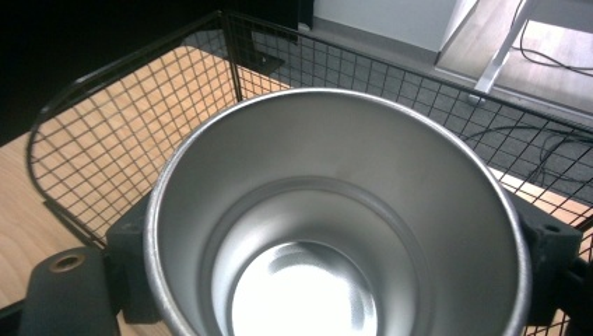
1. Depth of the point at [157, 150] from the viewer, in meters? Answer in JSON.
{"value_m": 0.389}
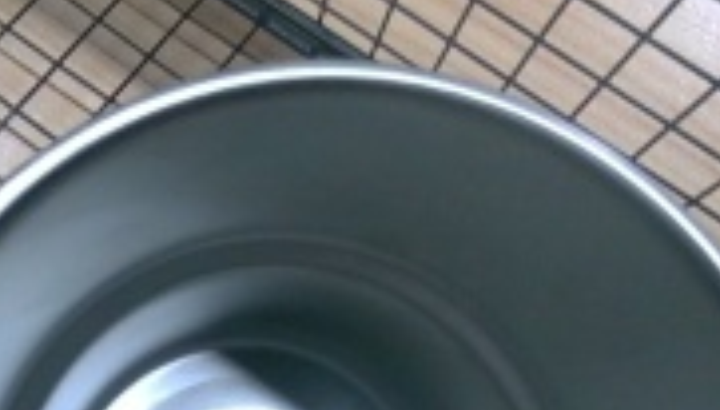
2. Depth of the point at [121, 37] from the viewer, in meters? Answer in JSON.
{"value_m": 0.179}
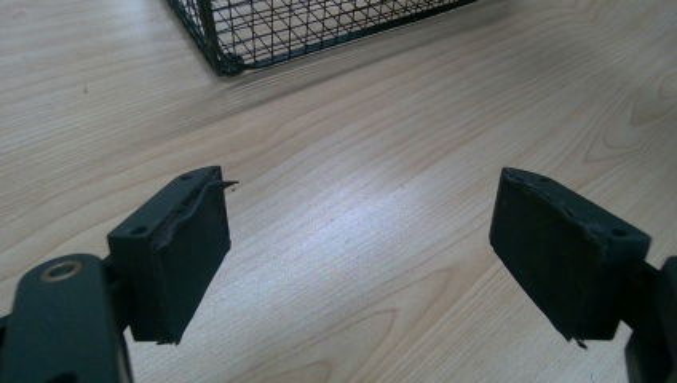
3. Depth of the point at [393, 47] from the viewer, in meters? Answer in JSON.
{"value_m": 0.275}
